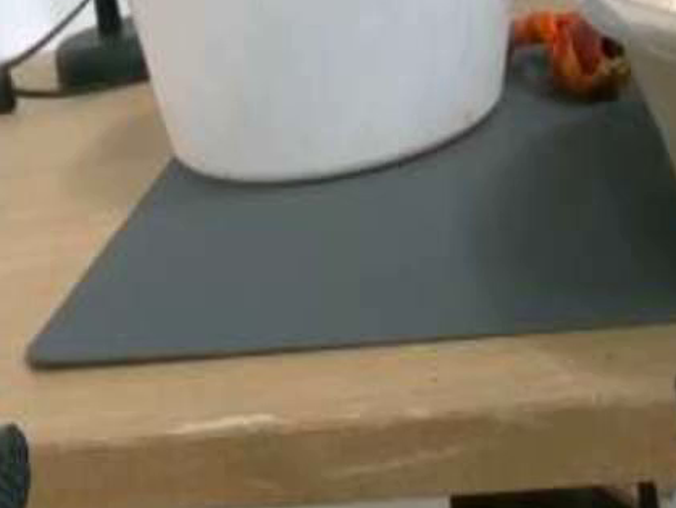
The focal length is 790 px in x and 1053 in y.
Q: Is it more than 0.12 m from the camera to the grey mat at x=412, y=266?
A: yes
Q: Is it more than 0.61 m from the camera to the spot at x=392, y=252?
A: no
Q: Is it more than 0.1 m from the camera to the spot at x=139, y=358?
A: yes
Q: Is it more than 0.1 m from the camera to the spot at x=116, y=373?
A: yes
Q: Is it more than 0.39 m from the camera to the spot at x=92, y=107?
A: yes
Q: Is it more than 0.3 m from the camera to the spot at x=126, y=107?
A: yes
